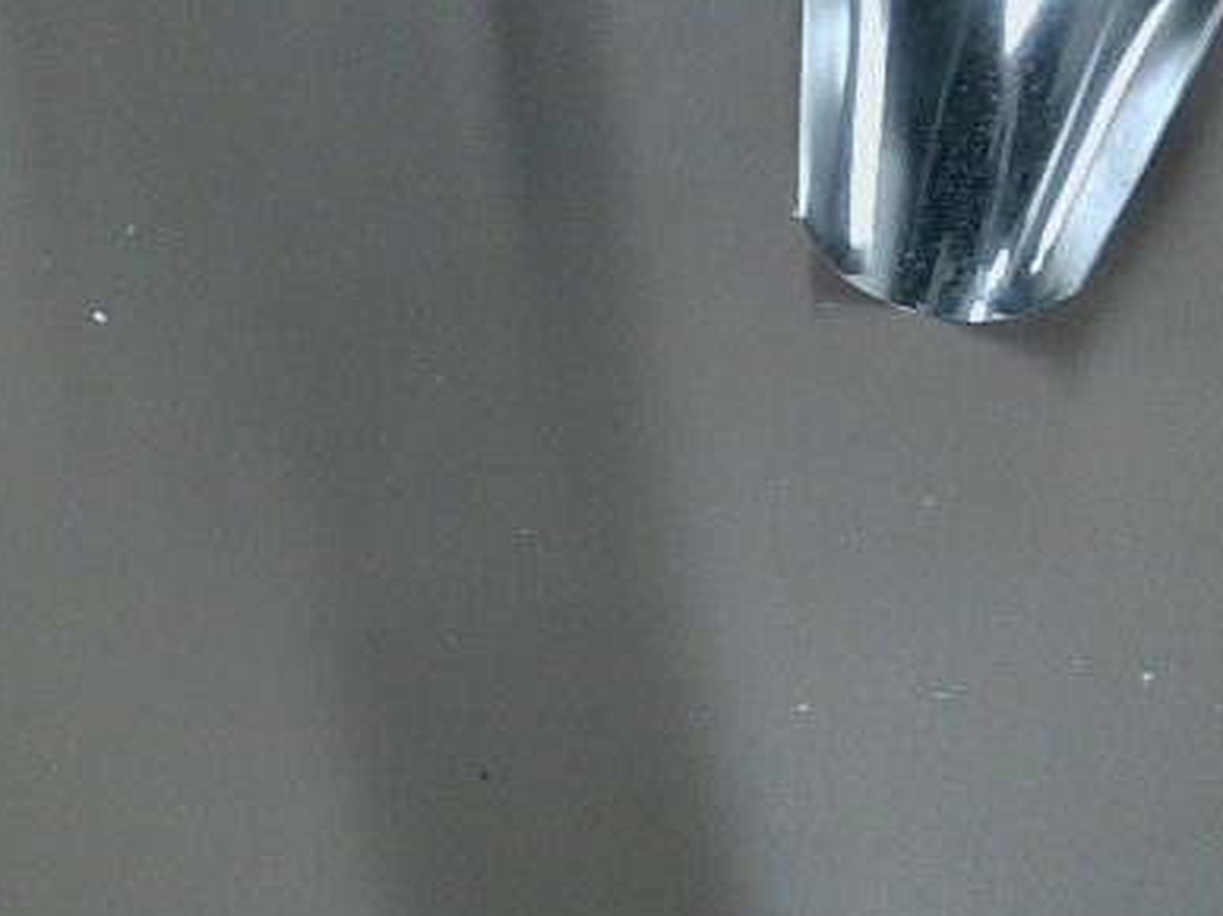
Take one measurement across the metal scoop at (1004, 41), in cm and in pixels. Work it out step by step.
Actual size ≈ 8.9 cm
Edges: (804, 34), (1205, 49)
Apparent size = √((1205 − 804)² + (49 − 34)²) = 401 px
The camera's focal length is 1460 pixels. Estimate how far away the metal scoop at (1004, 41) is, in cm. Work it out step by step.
Distance from the camera = focal length × actual size ÷ apparent size = 1460 × 8.9 ÷ 401 = 32.4 cm
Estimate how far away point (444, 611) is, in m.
0.37
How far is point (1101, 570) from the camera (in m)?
0.36
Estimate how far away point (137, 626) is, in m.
0.37
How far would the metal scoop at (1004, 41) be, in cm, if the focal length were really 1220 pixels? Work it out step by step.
Distance from the camera = focal length × actual size ÷ apparent size = 1220 × 8.9 ÷ 401 = 27.1 cm
